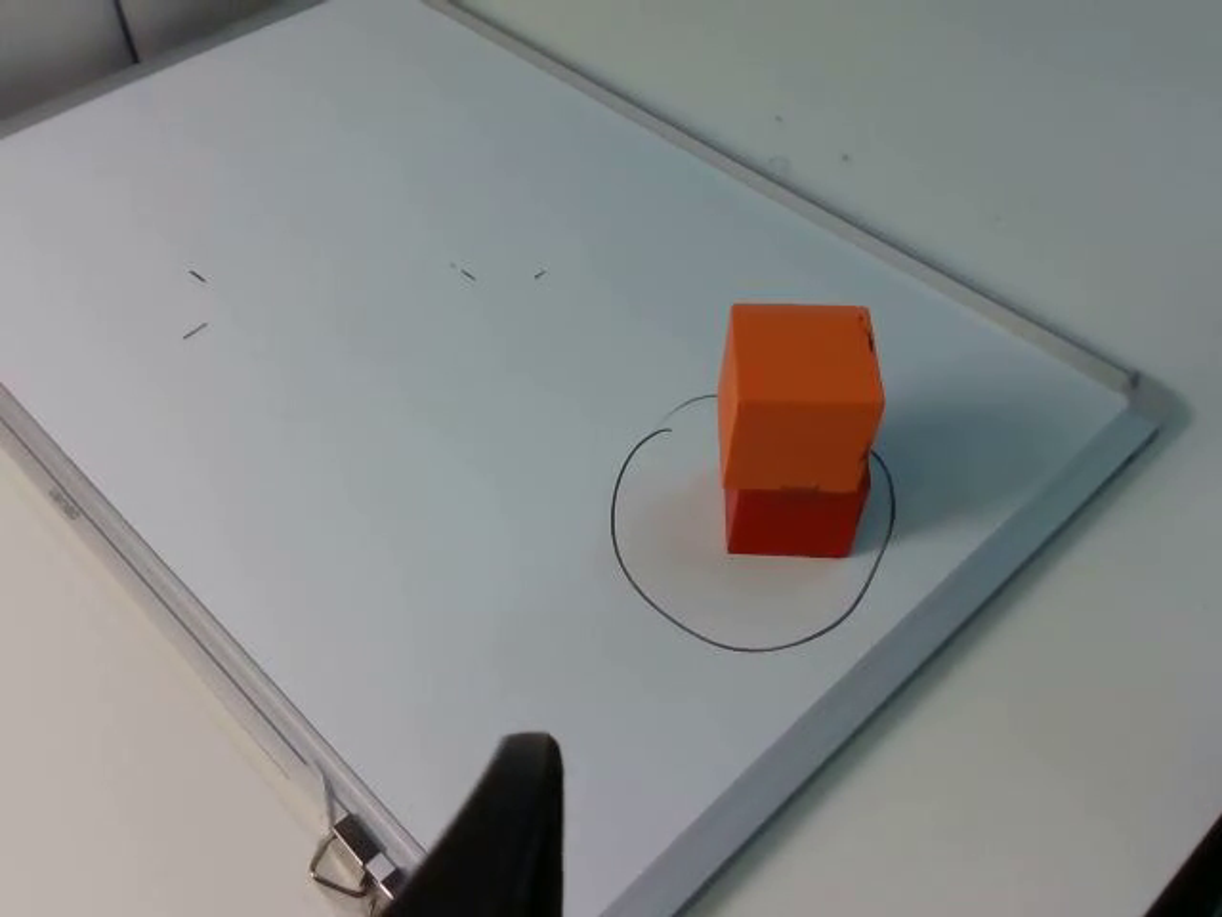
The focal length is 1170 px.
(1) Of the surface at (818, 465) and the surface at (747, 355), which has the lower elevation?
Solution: The surface at (818, 465) is lower.
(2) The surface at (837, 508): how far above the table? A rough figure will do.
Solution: It's 41 millimeters up.
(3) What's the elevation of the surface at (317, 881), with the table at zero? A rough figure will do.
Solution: It's 0 millimeters up.
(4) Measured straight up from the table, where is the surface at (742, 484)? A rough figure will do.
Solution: It's 56 millimeters up.
